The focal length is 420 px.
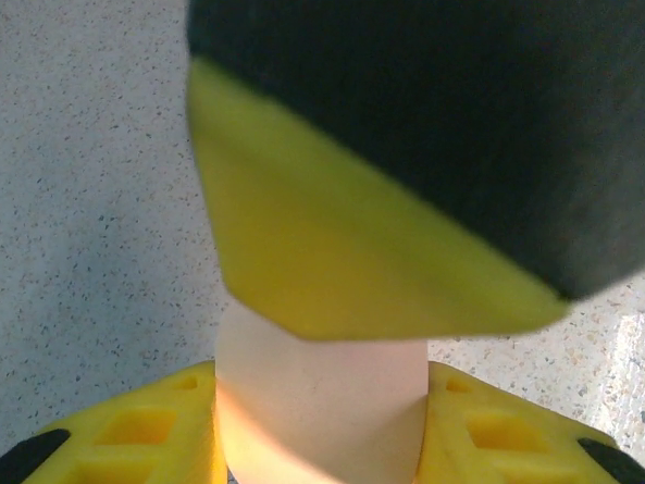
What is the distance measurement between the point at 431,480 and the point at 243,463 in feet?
0.115

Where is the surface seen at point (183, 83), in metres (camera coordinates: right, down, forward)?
(-0.111, -0.127, 0.332)

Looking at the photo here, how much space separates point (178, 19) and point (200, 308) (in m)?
0.255

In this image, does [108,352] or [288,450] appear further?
[108,352]

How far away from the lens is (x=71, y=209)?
30.8cm

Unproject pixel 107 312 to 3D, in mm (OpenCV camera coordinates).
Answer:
(-143, 47, 277)

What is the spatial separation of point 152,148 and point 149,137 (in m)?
0.011

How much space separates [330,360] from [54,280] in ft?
0.943

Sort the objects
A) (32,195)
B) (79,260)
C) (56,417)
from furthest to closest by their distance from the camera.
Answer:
1. (32,195)
2. (79,260)
3. (56,417)

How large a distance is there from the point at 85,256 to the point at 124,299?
0.048m

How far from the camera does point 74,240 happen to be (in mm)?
299

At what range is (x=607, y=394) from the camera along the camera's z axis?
0.222 meters

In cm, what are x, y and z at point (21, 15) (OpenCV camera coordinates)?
(-28.6, -21.5, 38.9)

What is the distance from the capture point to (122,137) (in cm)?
32.4

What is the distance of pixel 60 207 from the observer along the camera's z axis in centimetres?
31.0

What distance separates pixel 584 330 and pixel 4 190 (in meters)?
0.412

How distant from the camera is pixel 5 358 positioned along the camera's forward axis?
0.276m

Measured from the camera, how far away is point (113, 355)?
26.7 cm

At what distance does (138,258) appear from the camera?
0.942 feet

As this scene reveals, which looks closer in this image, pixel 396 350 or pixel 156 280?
pixel 396 350

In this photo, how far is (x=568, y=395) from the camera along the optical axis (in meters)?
0.225

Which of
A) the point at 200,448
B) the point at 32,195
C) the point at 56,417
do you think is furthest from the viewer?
the point at 32,195

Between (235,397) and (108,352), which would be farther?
(108,352)
